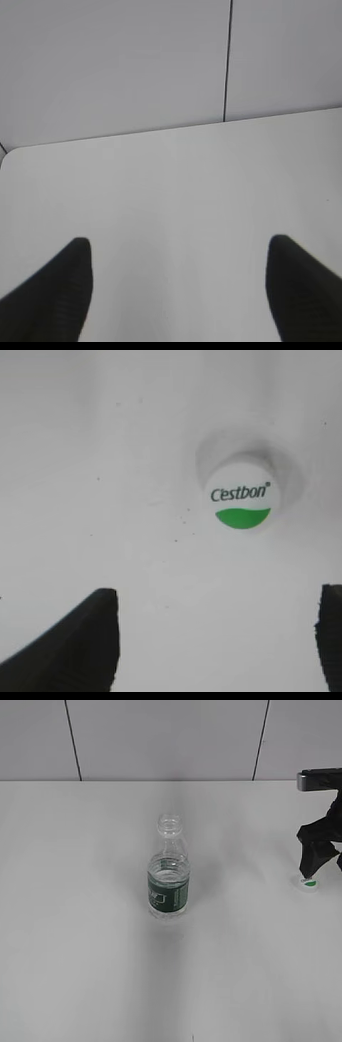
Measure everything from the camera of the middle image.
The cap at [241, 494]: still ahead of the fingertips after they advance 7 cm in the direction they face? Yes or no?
No.
